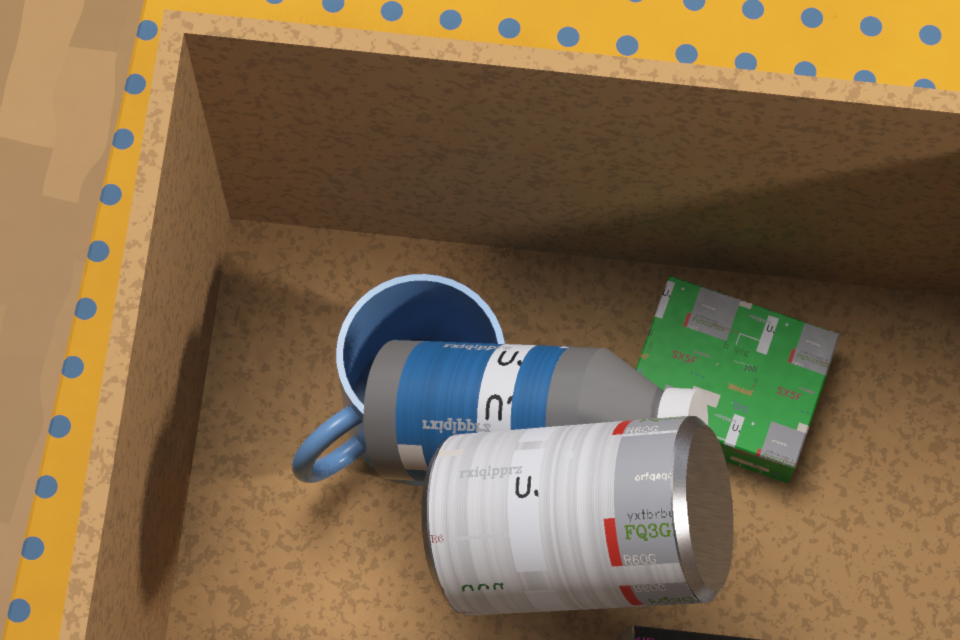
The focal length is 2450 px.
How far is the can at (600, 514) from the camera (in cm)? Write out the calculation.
Real size: about 12.6 cm
Endpoints: (422, 524), (732, 507)
Size in pixels = sqrt((732 - 422)^2 + (524 - 507)^2) = 310 px
Distance = focal length * real size / size in pixels = 2450 * 12.6 / 310 = 99.6 cm
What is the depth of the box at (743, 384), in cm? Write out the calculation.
Real size: about 8.7 cm
Endpoints: (643, 350), (814, 409)
Size in pixels = sqrt((814 - 643)^2 + (409 - 350)^2) = 181 px
Distance = focal length * real size / size in pixels = 2450 * 8.7 / 181 = 117.8 cm
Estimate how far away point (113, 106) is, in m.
2.01
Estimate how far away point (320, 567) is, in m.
1.18
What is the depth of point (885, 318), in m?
1.22
